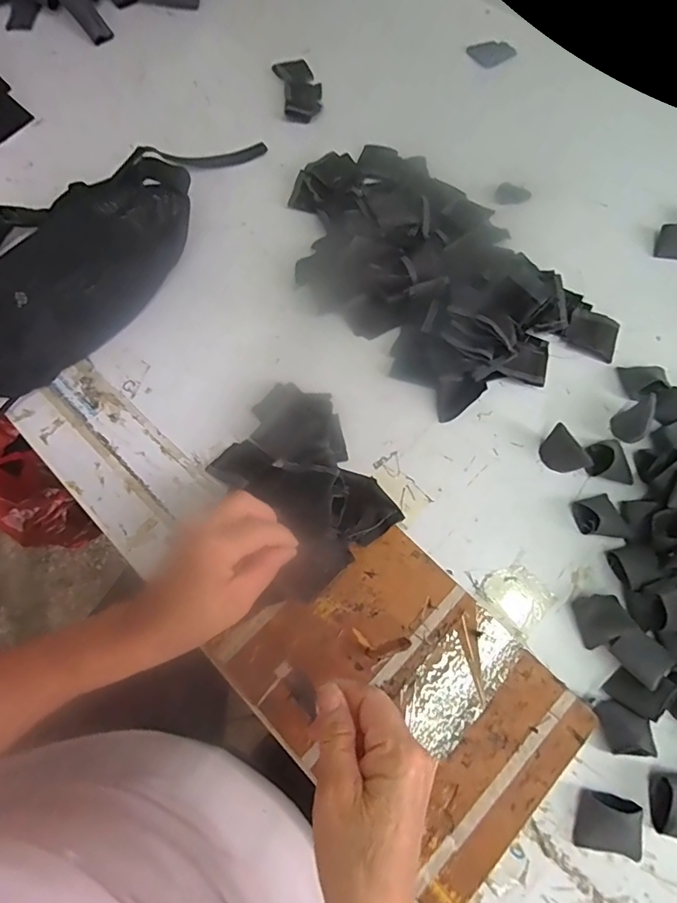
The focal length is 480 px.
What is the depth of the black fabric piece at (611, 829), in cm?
33.5
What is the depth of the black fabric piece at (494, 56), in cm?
66.7
